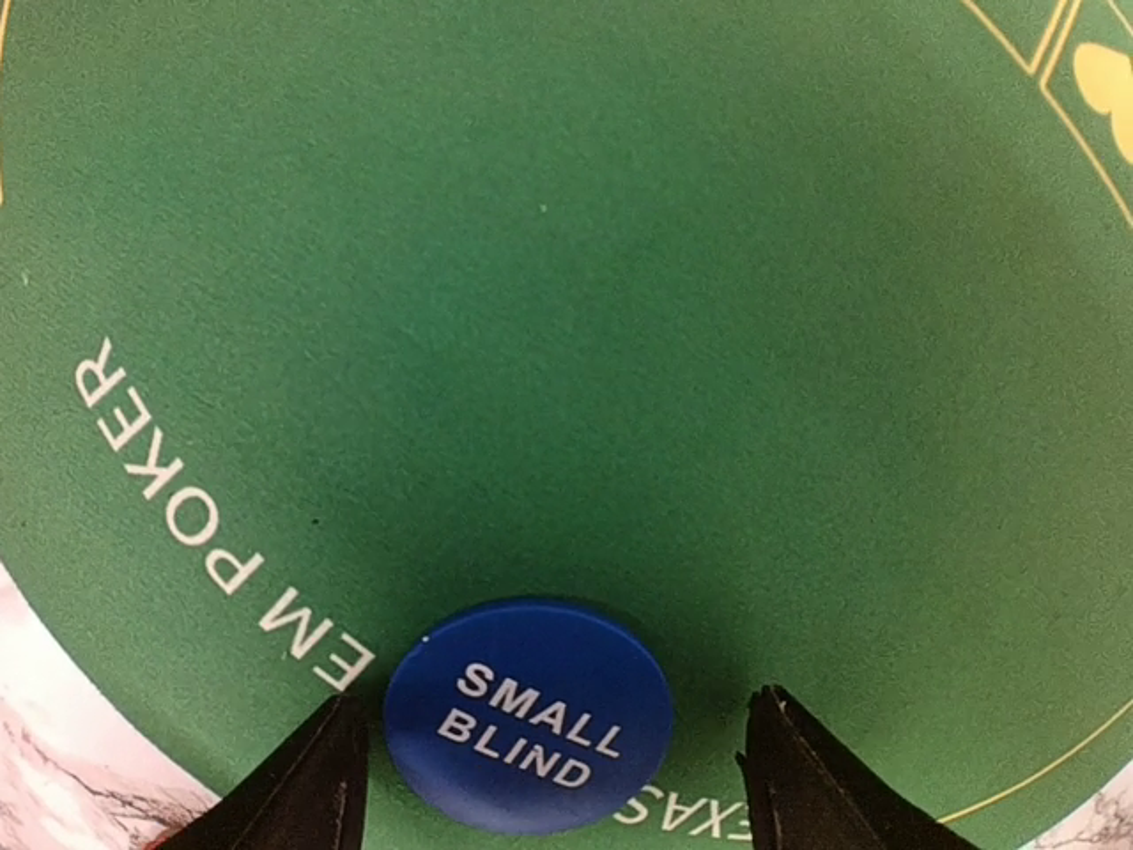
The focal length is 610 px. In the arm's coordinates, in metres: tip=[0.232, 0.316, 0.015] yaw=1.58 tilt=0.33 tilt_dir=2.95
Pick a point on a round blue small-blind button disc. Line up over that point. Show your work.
Round blue small-blind button disc: pixel (528, 712)
Spot straight below the gripper: (558, 729)
Gap right in the image ≈ -0.005 m
Gap up in the image ≈ 0.006 m
Image right, in the arm's axes = (cos(yaw), sin(yaw)) = (cos(1.58), sin(1.58)) = (-0.009, 1.000)
Image up, in the arm's axes = (-sin(yaw), cos(yaw)) = (-1.000, -0.009)
Move = gap right * image right + gap up * image up = -0.005 * (-0.009, 1.000) + 0.006 * (-1.000, -0.009) = (-0.006, -0.005) m
New position = tip + move = (0.232, 0.316) + (-0.006, -0.005) = (0.226, 0.311) m
Distance to move = sqrt((-0.006)^2 + (-0.005)^2) = 0.008 m
Lined up to begin with (within 0.02 m)? 0.008 < 0.02, so yes
